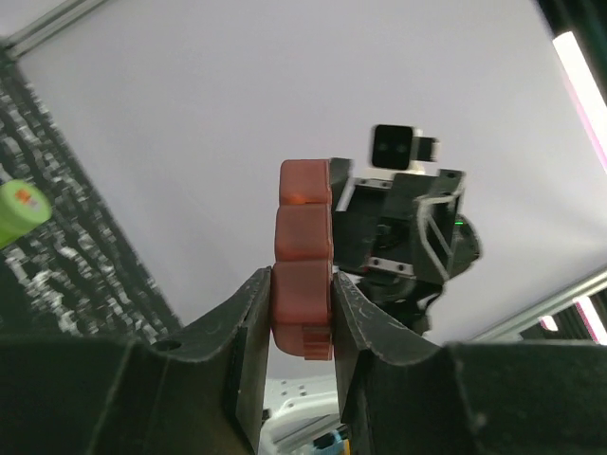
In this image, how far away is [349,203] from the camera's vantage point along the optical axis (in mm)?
344

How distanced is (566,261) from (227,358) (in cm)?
94.0

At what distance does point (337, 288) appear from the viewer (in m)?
0.122

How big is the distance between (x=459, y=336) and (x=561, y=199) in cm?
36.6

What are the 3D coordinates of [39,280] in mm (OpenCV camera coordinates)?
(-340, 63, 468)

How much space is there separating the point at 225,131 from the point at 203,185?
122mm

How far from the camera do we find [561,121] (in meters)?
0.766

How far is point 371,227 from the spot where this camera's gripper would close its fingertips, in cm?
16.6

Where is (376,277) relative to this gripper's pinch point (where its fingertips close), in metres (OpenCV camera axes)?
(0.060, 0.018, 0.151)

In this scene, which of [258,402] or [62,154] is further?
[62,154]

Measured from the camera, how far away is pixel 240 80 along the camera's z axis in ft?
2.504

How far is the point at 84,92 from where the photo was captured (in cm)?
76.1

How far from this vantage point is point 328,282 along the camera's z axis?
13.5cm

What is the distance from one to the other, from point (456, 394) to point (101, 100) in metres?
0.899

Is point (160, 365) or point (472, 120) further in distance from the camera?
point (472, 120)

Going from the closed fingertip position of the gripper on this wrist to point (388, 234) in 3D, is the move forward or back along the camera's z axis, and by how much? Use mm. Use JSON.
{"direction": "forward", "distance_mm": 163}

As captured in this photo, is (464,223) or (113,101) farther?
(113,101)

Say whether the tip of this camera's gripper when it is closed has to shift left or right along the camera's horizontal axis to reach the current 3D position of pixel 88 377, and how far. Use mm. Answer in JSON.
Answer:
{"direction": "left", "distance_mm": 17}

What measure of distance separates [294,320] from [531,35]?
0.891 meters

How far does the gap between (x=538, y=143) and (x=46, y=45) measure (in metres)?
1.041

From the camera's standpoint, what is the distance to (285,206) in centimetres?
15.6

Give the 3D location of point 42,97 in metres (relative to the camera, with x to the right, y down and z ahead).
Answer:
(-0.546, -0.278, 0.760)

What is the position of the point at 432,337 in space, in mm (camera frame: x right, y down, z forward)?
(283, 237, 816)

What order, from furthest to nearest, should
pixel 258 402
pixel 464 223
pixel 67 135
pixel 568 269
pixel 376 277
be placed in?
pixel 568 269
pixel 67 135
pixel 464 223
pixel 376 277
pixel 258 402

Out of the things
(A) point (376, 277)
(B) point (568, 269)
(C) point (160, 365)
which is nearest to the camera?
(C) point (160, 365)

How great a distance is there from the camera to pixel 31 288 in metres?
0.450

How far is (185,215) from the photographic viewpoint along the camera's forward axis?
78.5 cm
